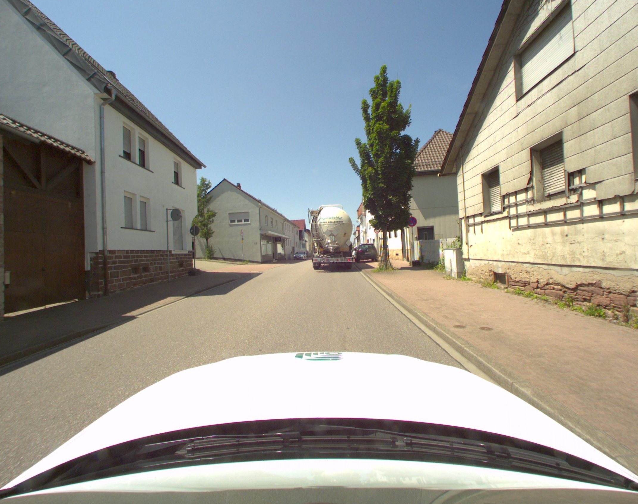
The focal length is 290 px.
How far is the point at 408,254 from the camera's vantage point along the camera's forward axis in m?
21.3

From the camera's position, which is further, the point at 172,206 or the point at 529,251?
the point at 172,206

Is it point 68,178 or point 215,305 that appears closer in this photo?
point 215,305

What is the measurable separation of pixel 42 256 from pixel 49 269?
423 mm

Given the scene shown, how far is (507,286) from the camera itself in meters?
7.55

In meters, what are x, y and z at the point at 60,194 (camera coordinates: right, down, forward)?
(-8.16, -1.79, 8.90)

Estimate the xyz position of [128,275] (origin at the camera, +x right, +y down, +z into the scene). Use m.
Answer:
(-7.51, 0.89, 11.25)

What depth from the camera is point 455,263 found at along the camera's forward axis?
10.3m

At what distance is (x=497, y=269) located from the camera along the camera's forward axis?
7.92 m

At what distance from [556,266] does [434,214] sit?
15.6m

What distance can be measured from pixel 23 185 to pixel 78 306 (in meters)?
3.60

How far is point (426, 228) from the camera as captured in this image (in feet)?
68.7

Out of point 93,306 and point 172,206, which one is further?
point 172,206

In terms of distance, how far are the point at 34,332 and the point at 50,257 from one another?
3.63 m

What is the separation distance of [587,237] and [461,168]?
16.9 feet

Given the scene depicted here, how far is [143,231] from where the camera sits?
12408 mm

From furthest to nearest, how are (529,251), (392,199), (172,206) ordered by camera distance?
1. (172,206)
2. (392,199)
3. (529,251)

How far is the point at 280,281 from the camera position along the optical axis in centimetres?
1274

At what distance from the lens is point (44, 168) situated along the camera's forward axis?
825 centimetres

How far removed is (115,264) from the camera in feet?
34.5

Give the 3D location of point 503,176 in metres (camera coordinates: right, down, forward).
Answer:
(4.65, -1.89, 7.28)

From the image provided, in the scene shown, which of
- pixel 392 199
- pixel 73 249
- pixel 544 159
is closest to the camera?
pixel 544 159

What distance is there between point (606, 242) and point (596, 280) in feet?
2.23
